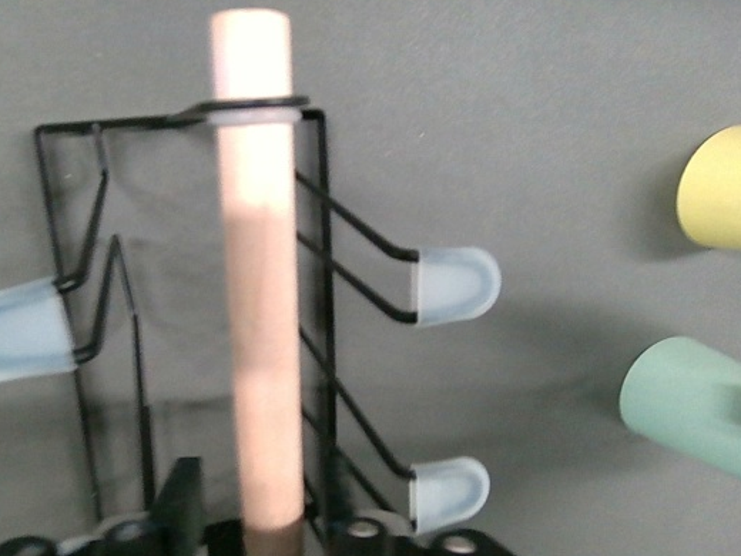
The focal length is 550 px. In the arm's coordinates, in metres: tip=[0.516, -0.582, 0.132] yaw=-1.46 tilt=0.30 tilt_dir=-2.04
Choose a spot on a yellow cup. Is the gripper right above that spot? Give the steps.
Yellow cup: at (711, 204)
Going straight down, the gripper lands at: (261, 512)
Error right in the picture ≈ 0.306 m
Error up in the picture ≈ 0.072 m
Picture right, in the arm's axes = (cos(yaw), sin(yaw)) = (cos(-1.46), sin(-1.46)) = (0.111, -0.994)
Picture up, in the arm's axes = (-sin(yaw), cos(yaw)) = (0.994, 0.111)
Move = error right × picture right + error up × picture up = 0.306 × (0.111, -0.994) + 0.072 × (0.994, 0.111) = (0.106, -0.296) m
Goal = tip + move = (0.516, -0.582) + (0.106, -0.296) = (0.622, -0.878) m
Length of the move = √(0.106² + (-0.296)²) = 0.314 m
Lined up (within 0.02 m)? 0.314 ≥ 0.02, so no
